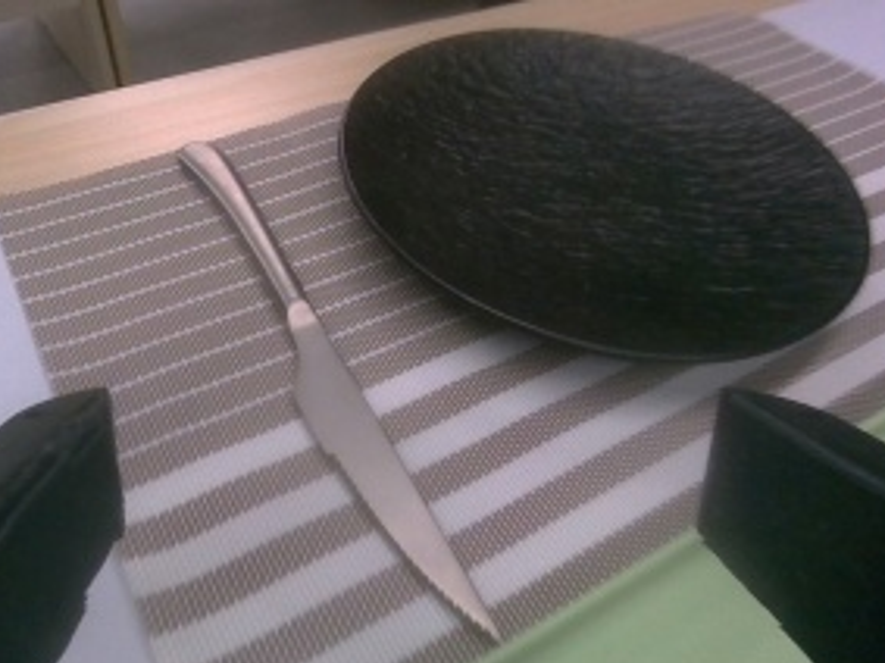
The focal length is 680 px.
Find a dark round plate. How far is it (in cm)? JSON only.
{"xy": [586, 179], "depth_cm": 28.4}
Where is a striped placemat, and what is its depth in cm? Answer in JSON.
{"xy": [548, 433], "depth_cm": 21.9}
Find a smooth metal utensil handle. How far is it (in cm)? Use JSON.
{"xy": [204, 161], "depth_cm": 28.5}
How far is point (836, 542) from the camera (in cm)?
7.2
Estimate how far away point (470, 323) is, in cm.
24.5
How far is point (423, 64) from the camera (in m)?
0.31
